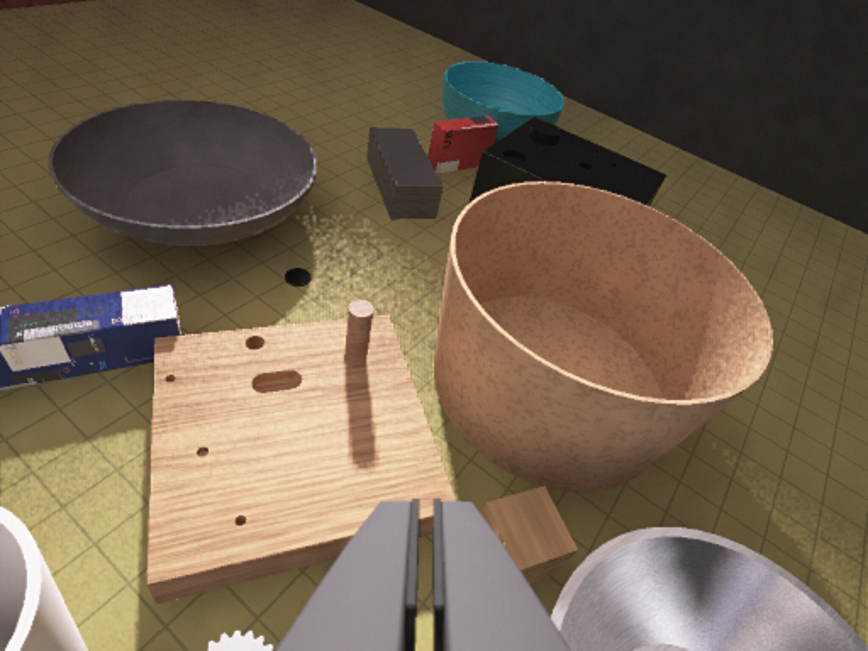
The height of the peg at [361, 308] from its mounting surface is 4.1 cm.
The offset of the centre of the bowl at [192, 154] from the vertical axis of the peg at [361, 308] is 19.8 cm.
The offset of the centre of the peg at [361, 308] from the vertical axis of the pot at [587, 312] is 12.8 cm.
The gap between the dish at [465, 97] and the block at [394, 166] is 7.1 cm.
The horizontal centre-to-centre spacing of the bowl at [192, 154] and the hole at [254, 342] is 16.3 cm.
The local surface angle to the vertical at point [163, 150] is 54 degrees.
